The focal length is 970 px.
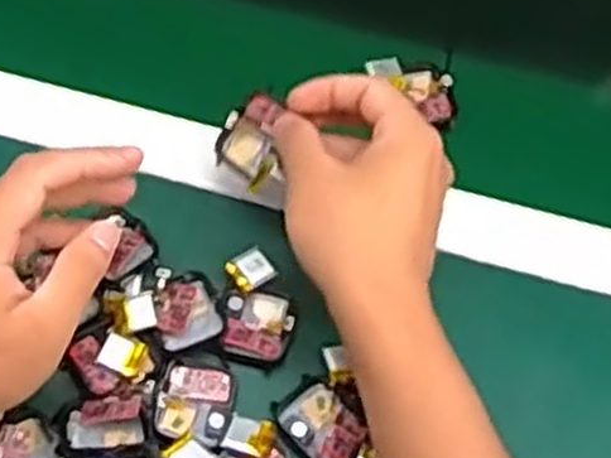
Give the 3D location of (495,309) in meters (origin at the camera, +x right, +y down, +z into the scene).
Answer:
(0.099, 0.044, 0.552)

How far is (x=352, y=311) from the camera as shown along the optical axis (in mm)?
430

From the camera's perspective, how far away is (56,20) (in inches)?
23.56

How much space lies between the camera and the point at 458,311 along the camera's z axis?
0.555m

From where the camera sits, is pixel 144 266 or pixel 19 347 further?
pixel 144 266

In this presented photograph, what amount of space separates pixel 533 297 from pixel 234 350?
0.167 metres

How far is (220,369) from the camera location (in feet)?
1.588

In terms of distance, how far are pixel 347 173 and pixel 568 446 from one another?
20.7cm

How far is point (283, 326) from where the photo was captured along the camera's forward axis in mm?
501

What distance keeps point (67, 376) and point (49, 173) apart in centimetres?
12.9

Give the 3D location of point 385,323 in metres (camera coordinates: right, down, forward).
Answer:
(0.033, 0.040, 0.424)

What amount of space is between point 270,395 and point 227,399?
0.023 meters

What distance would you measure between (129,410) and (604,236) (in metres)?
0.317

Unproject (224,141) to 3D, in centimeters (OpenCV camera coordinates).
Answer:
(-4.3, -4.6, 51.3)

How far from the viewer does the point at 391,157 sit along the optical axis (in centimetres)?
45.6

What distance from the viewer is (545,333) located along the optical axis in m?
0.551

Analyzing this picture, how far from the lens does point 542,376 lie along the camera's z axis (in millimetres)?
551

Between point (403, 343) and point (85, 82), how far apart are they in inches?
12.25

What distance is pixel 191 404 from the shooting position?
47.3 cm
